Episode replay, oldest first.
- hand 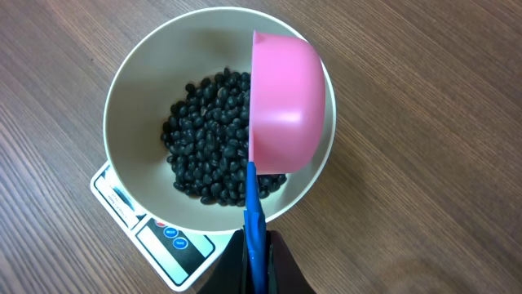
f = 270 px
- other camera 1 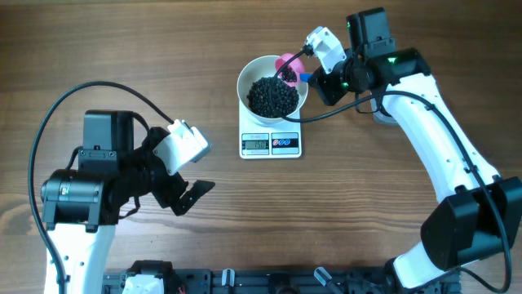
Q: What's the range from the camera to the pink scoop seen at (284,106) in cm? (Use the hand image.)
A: 12 cm
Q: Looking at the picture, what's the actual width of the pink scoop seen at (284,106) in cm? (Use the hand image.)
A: 4 cm
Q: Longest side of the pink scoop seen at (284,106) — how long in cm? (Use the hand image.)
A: 7 cm
